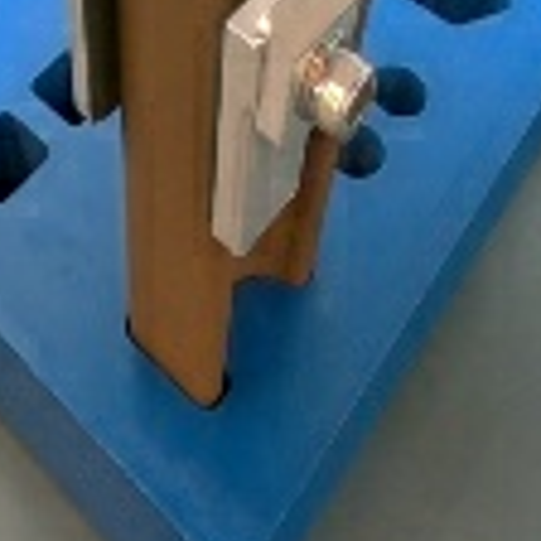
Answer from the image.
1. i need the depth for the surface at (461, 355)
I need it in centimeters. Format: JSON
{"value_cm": 27.0}
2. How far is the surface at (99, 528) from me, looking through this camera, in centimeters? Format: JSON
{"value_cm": 21.7}
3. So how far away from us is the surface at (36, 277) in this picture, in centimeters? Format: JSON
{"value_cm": 20.4}
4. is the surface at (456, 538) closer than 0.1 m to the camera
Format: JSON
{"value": false}
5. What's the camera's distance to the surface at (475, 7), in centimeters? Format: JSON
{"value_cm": 30.5}
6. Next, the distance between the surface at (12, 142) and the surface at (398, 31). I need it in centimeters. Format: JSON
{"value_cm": 13.3}
